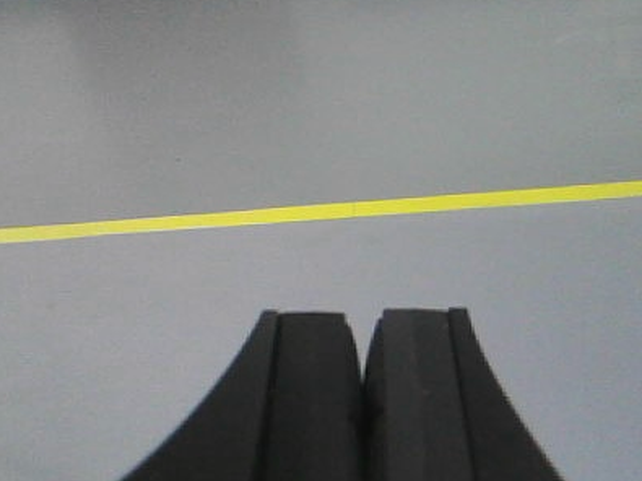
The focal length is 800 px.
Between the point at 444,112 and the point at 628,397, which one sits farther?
the point at 444,112

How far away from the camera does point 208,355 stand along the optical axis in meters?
1.43

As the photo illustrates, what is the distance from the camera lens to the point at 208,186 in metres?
1.87

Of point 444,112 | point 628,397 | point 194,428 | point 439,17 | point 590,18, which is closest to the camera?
point 194,428

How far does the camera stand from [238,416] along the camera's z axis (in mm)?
107

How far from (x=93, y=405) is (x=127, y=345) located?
0.440 feet

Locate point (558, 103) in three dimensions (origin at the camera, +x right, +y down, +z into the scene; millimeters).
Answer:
(584, -337, 1938)

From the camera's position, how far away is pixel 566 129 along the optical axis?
6.016 feet

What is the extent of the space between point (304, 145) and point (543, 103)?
60.0 centimetres

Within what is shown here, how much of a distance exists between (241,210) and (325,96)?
0.53 meters

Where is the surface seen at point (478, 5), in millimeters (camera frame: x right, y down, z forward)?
(503, -751, 2503)

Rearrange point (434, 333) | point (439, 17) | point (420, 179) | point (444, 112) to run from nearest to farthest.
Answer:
point (434, 333) < point (420, 179) < point (444, 112) < point (439, 17)

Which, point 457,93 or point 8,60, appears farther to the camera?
point 8,60

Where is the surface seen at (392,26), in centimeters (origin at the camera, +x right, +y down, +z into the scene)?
(22.2, -66.9, 246.5)

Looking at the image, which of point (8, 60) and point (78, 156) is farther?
point (8, 60)

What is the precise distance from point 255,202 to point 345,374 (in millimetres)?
1678

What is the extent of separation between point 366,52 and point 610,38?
692 millimetres

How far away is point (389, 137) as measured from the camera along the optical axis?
192.8 centimetres

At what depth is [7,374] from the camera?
147.3cm

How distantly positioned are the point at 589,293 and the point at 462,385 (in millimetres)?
1357

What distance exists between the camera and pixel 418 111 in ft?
6.58

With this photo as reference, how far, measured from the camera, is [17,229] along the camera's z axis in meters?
1.85

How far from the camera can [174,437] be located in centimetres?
10.8
